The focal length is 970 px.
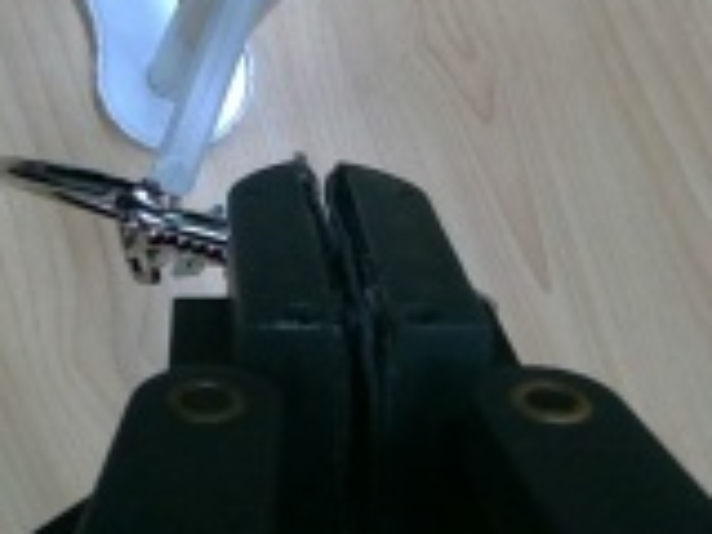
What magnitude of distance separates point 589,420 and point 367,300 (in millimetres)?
23

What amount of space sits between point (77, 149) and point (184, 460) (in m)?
0.30

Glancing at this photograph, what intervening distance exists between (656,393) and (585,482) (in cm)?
36.9

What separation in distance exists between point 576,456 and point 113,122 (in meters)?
0.30

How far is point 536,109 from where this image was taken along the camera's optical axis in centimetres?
39.7

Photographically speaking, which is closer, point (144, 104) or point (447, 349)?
point (447, 349)

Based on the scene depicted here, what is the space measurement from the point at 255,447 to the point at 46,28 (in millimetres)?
310

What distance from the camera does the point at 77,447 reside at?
0.35m

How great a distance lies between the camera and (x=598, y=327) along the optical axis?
410mm

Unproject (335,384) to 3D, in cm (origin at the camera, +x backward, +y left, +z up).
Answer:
(-8.3, 0.2, -1.0)

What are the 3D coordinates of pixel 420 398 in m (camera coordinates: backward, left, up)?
(-0.083, -0.005, -0.011)

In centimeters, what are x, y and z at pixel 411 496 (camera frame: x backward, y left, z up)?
(-8.5, -0.4, -1.9)

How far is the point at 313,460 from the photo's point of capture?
84mm

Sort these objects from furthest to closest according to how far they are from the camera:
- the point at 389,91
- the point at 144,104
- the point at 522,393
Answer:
the point at 389,91, the point at 144,104, the point at 522,393

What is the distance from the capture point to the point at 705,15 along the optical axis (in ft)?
1.37

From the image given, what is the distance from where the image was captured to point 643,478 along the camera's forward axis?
68mm

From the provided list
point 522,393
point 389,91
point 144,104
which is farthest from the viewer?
point 389,91

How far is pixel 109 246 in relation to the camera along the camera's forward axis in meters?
0.35

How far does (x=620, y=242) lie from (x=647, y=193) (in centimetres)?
2.3

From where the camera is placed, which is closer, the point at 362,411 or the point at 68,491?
the point at 362,411

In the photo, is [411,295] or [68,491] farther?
[68,491]

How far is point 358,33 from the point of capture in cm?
37.5

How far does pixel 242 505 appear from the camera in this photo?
0.206 feet
